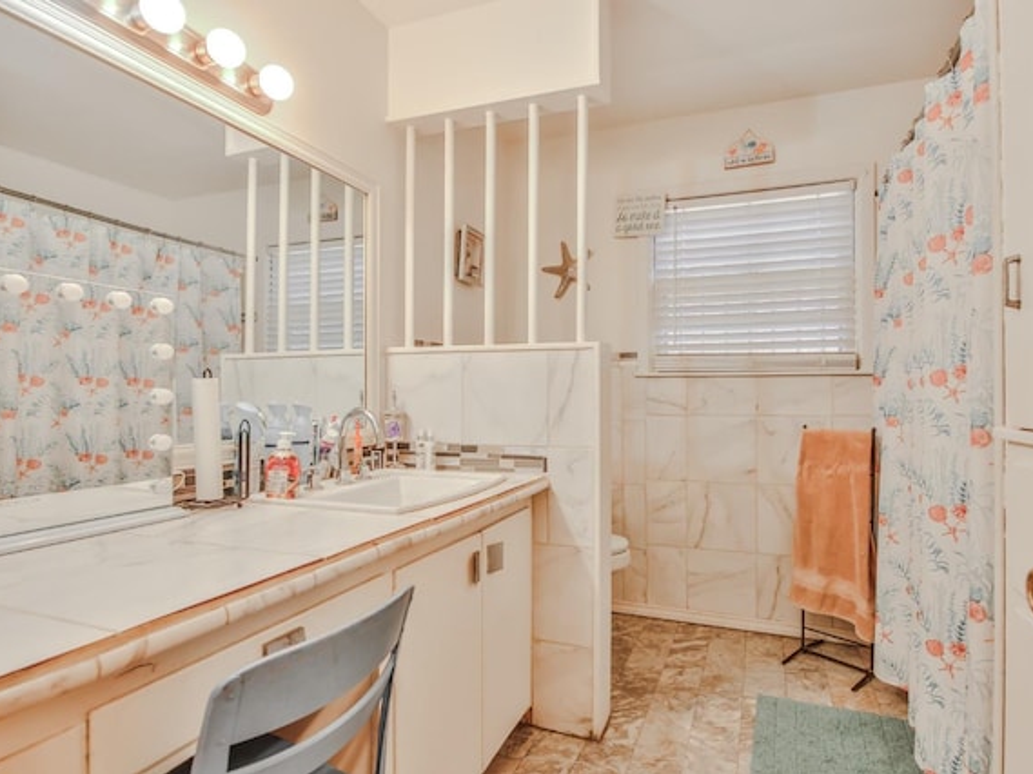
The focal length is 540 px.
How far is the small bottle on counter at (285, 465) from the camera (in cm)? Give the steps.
Edge pixels: (284, 432), (284, 498)
True size ≈ 17.1 cm
Apparent size = 498 - 432 = 66 px
Depth = focal length * true size / apparent size = 540 * 17.1 / 66 = 139.9 cm
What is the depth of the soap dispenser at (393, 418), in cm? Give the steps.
Edge pixels: (393, 388), (396, 442)
True size ≈ 19.0 cm
Apparent size = sqrt((396 - 393)^2 + (442 - 388)^2) = 54 px
Depth = focal length * true size / apparent size = 540 * 19.0 / 54 = 190.0 cm
